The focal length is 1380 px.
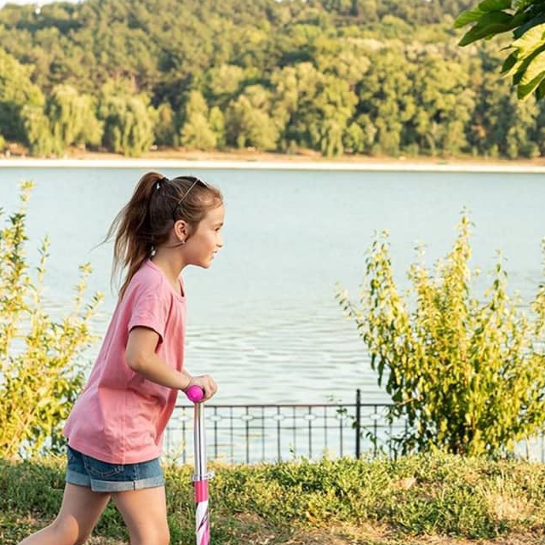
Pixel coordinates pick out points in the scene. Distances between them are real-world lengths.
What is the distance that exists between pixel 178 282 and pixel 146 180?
38 cm

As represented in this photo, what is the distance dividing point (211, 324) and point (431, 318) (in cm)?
1617

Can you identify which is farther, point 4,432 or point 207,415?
point 207,415

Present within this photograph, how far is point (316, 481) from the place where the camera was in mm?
7140

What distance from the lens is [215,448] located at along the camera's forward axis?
1208 cm

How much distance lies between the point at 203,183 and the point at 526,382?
5.59 metres

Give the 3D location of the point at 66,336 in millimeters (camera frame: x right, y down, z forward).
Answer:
(-1504, 470, 10079)

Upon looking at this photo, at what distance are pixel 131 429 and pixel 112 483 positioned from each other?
195 mm

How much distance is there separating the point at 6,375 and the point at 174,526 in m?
3.79

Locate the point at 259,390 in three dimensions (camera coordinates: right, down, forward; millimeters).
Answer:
(-175, 1571, 18412)

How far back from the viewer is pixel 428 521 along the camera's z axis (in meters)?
6.54

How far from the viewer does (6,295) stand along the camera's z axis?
9.76 metres

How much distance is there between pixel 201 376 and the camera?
4.64 m

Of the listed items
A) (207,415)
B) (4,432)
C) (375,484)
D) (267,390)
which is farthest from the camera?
(267,390)

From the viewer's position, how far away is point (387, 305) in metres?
9.99

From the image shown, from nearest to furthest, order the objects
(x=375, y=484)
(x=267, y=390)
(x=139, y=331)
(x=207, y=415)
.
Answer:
(x=139, y=331) < (x=375, y=484) < (x=207, y=415) < (x=267, y=390)

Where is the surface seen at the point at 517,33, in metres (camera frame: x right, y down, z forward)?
(1.13, -1.10, 6.46)

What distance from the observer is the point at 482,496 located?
684 cm

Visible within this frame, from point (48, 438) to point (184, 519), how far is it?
5325 mm

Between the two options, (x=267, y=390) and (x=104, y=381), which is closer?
(x=104, y=381)

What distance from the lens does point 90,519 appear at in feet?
15.9

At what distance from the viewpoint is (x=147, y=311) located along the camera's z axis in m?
4.64
